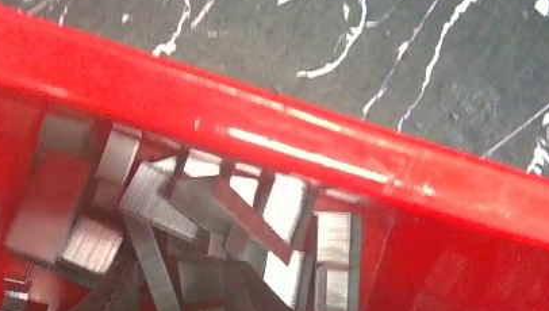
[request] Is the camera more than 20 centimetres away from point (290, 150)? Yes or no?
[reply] no
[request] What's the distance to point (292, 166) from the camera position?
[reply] 8.4 centimetres
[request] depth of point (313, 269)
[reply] 15.6 centimetres
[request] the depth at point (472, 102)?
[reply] 17.7 centimetres
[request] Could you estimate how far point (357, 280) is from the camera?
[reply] 16.0 centimetres
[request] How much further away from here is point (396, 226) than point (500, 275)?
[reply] 4.0 centimetres
